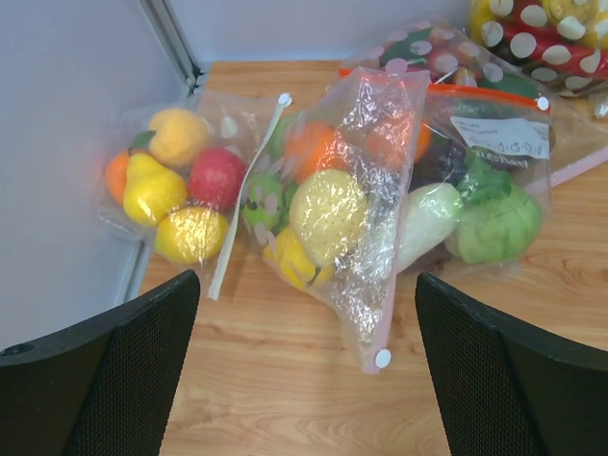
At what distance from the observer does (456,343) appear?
107 millimetres

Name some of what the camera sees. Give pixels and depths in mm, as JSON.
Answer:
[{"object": "white slider", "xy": [382, 359], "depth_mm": 301}, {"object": "red zip strip", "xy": [486, 92], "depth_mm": 419}, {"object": "fake food", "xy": [327, 214], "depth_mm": 324}, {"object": "polka-dotted bag", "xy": [534, 37], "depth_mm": 444}, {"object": "pale zip strip", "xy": [392, 276], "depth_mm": 308}, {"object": "zip-top bag", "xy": [366, 141], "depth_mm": 320}]

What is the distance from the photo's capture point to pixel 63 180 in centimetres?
42.6

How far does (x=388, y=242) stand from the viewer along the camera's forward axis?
0.311 meters

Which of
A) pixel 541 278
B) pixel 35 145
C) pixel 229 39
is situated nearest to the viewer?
pixel 35 145

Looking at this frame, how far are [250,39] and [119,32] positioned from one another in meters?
0.199

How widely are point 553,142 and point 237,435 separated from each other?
1.658ft

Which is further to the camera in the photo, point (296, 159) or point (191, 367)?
point (191, 367)

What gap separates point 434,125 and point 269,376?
12.69 inches

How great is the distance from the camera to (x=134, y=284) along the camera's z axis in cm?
50.2

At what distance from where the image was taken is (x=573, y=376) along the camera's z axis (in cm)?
6.0

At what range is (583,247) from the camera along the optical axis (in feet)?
1.400

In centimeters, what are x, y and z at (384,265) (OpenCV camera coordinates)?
(6.7, 3.1, 31.0)

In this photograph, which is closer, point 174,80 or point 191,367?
point 191,367

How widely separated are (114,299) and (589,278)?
1.935 ft

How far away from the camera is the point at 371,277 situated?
0.312m

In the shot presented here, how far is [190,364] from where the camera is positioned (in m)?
0.428

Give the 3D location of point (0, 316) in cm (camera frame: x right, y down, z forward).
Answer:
(-29.3, 8.5, 36.2)
